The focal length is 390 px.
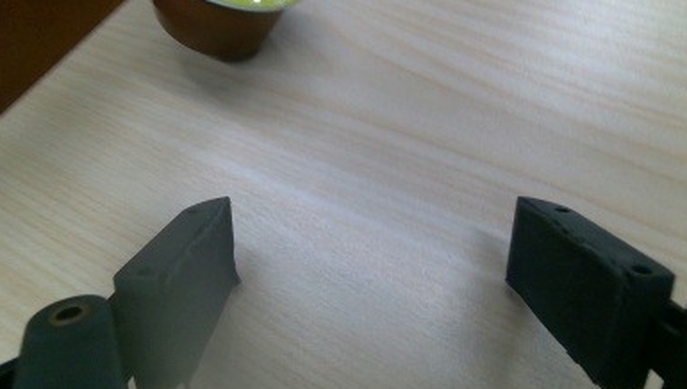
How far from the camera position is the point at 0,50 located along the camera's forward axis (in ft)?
0.395

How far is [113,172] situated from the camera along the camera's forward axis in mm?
120

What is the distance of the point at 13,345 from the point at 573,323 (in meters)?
0.132

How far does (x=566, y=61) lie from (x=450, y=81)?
0.143 feet

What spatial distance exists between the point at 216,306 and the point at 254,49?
9.3 cm

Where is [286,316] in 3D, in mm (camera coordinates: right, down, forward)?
(-15, 32, 102)

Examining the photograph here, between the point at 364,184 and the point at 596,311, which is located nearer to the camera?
the point at 596,311

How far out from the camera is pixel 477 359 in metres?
0.098

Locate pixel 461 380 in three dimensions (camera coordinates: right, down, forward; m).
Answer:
(0.029, 0.046, 0.096)

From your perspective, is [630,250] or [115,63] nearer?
[630,250]

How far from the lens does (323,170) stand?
0.396ft

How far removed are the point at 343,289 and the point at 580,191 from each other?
7.8 centimetres

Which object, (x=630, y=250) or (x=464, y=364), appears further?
(x=464, y=364)

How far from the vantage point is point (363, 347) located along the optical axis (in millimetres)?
99

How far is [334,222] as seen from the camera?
114mm

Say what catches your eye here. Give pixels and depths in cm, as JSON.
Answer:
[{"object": "brown capsule", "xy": [229, 13], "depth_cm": 11.3}]

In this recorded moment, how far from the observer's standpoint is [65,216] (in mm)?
114

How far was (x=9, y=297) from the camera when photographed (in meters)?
0.104
